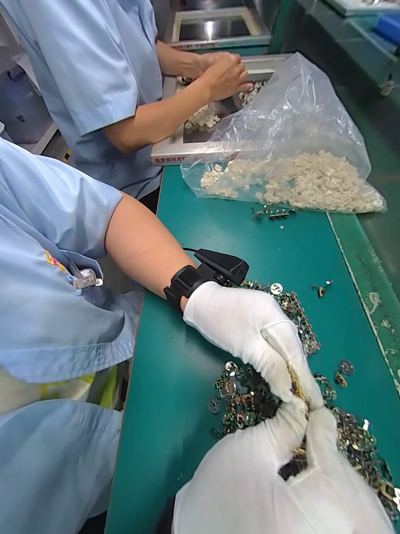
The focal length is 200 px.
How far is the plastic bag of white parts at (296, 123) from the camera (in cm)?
33.2
